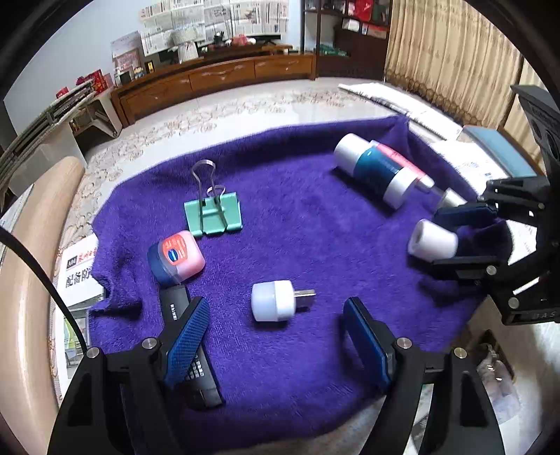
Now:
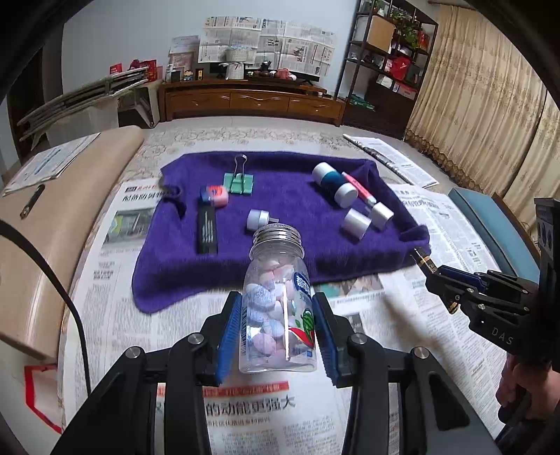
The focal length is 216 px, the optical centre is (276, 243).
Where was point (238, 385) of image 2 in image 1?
out of view
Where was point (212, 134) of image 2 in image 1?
[165, 129]
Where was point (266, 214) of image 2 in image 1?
[287, 290]
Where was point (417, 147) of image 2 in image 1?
[401, 86]
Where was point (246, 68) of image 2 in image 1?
[198, 46]
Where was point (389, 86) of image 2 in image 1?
[356, 29]
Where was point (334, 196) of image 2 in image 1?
[383, 195]
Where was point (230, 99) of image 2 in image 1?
[190, 82]
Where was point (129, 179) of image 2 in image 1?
[68, 243]
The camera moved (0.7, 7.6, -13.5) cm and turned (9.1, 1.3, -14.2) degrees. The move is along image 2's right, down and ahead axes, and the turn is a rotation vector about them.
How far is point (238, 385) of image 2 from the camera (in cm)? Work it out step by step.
Same point in image 1: out of view, so can't triangulate
Depth by eye ≈ 14.5 cm
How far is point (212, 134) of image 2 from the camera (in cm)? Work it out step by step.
Same point in image 1: (165, 129)
Lens distortion: too large to triangulate
Depth by eye ≈ 44.7 cm
